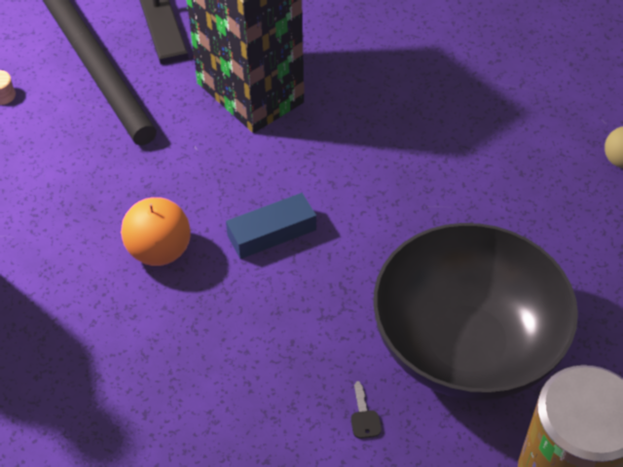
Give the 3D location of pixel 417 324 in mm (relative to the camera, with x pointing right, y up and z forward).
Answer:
(89, -77, 909)

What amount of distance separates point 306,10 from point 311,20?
18 millimetres

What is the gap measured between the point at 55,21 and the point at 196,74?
0.18m

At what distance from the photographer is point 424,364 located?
34.80 inches

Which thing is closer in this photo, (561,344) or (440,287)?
(561,344)

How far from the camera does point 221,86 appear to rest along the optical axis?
1050 millimetres

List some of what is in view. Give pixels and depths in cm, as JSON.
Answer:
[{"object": "block", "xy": [271, 225], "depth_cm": 95.5}]

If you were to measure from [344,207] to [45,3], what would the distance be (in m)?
0.41

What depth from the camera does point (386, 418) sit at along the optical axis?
2.828 feet

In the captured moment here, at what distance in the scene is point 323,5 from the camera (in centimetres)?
116.6

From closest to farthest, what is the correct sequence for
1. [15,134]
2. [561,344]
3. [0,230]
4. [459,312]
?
1. [561,344]
2. [459,312]
3. [0,230]
4. [15,134]

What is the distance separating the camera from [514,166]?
1023 millimetres

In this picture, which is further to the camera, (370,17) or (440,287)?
(370,17)

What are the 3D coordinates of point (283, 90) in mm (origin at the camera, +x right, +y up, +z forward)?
(-27, 138, 1040)

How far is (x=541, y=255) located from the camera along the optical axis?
892mm

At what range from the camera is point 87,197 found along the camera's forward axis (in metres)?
1.00

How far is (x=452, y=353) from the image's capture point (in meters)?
0.89

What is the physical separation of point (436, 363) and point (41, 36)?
0.56m
